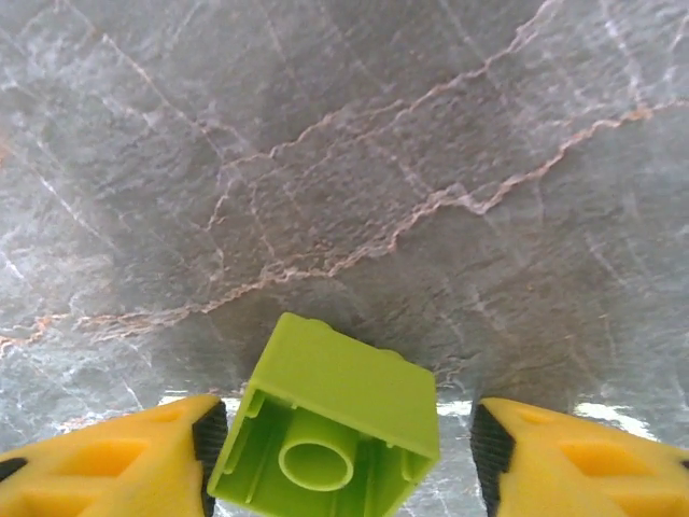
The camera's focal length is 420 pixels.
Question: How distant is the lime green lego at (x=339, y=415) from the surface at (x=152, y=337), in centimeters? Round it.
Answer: 5 centimeters.

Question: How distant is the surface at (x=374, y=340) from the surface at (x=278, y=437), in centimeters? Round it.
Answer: 3 centimeters.

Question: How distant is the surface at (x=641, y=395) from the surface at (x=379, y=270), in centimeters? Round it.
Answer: 6 centimeters.

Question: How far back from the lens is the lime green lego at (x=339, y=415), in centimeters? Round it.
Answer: 7 centimeters.

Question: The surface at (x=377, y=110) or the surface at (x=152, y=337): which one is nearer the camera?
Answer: The surface at (x=377, y=110).

